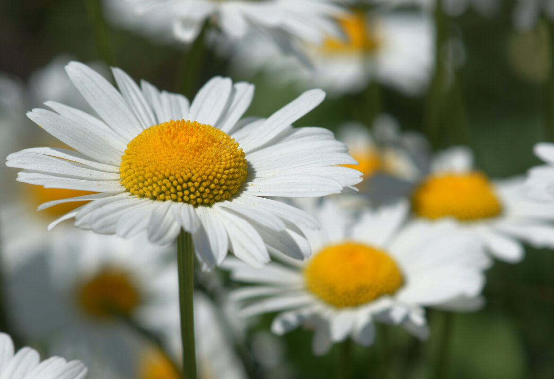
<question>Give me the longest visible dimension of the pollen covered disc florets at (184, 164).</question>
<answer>0.022 meters</answer>
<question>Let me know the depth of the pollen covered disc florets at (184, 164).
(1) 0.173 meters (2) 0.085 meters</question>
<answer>1</answer>
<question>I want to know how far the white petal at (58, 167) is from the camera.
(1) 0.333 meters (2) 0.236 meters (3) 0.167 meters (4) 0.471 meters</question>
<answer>3</answer>
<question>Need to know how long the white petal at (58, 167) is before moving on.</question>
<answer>0.018 meters</answer>
